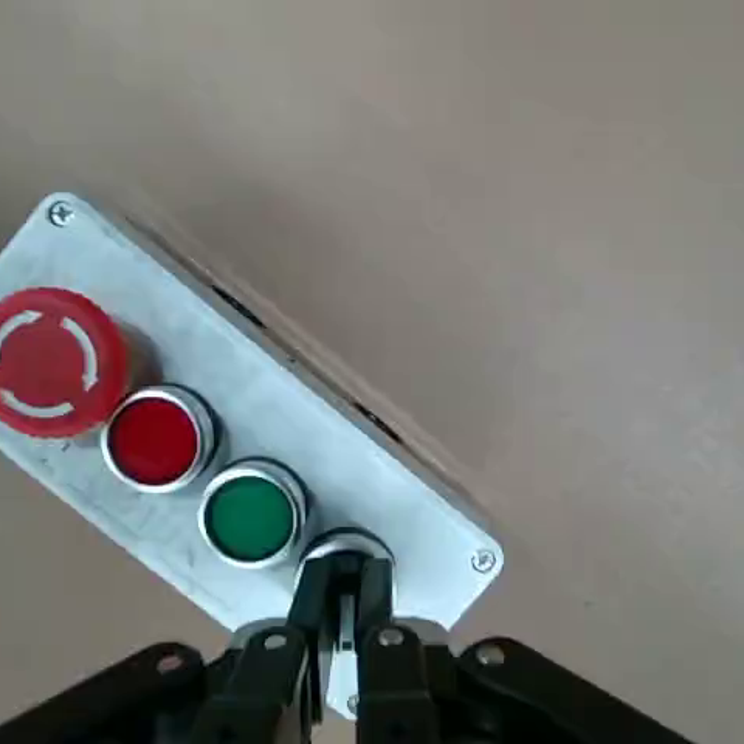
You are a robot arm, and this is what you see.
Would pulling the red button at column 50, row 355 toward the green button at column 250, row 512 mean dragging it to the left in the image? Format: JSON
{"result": "no"}
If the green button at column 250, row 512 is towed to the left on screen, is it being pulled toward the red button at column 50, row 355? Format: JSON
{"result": "yes"}
